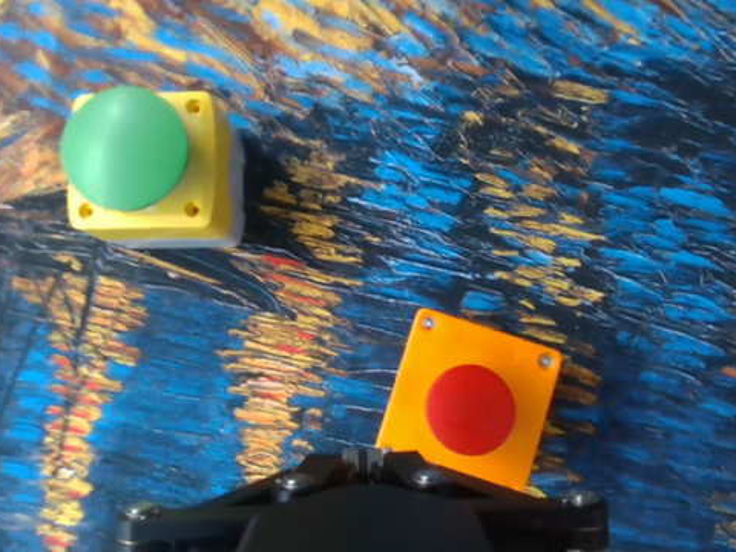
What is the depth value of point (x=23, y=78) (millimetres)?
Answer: 425
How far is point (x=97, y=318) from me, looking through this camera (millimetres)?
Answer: 405
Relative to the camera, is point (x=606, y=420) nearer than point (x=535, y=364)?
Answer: no
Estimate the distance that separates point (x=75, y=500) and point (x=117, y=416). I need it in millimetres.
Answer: 51
